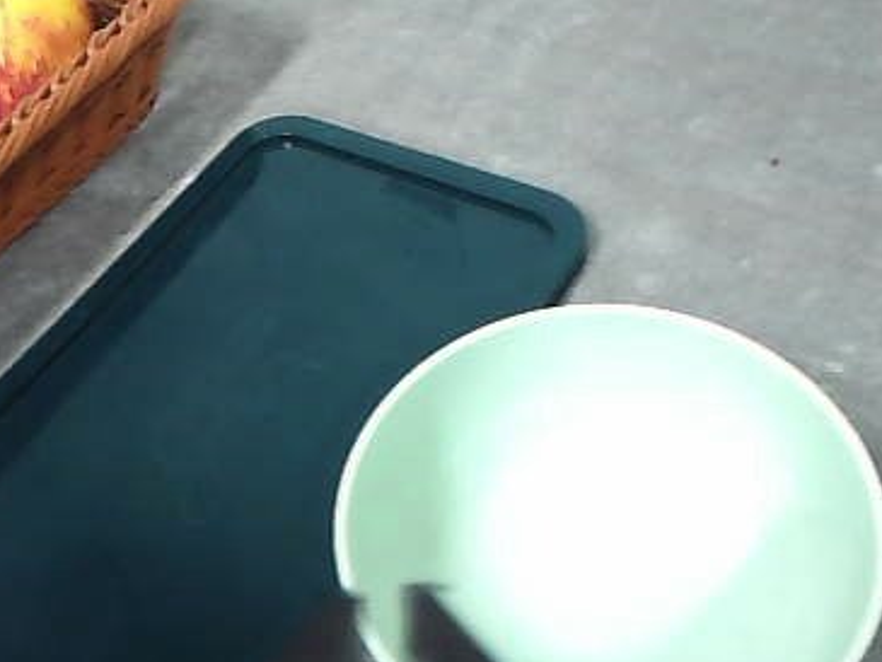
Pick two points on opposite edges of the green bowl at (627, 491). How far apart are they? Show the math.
Physical size: about 13.7 cm
Opposite edges: (368, 423), (870, 639)
Size in the image = sqrt((870 - 368)^2 + (639 - 423)^2) = 546 px
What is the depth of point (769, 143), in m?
0.427
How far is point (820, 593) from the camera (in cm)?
28.5
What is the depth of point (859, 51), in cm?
45.3
